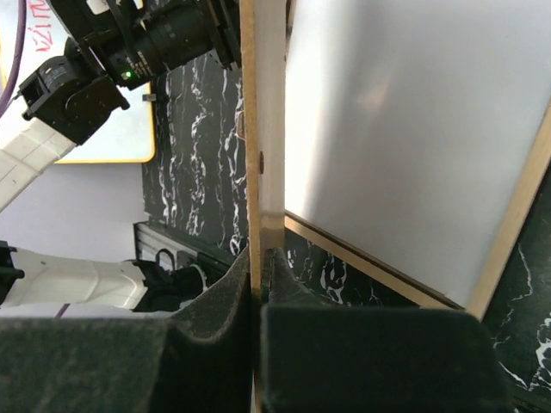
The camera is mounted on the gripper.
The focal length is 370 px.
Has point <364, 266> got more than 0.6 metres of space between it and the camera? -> No
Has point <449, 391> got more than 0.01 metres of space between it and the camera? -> Yes
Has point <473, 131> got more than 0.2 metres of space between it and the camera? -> Yes
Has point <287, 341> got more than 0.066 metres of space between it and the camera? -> No
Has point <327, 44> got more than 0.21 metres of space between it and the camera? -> Yes
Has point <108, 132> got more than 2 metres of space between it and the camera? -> No
